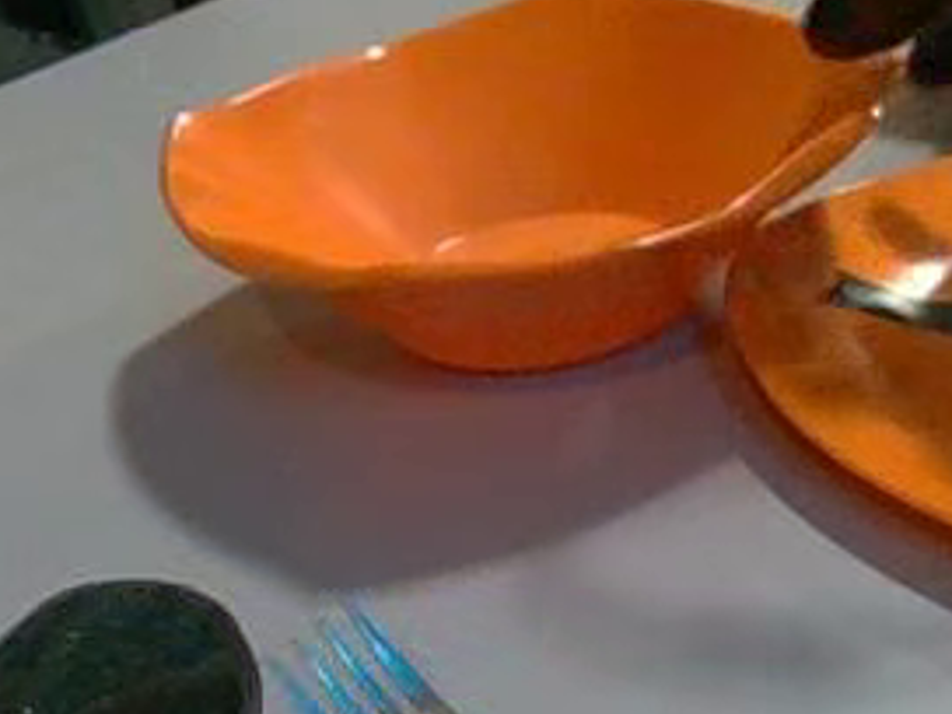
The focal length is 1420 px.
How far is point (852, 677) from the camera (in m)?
0.27
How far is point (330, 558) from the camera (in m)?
0.32
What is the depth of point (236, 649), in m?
0.10
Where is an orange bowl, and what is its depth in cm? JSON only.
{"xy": [516, 183], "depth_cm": 44.8}
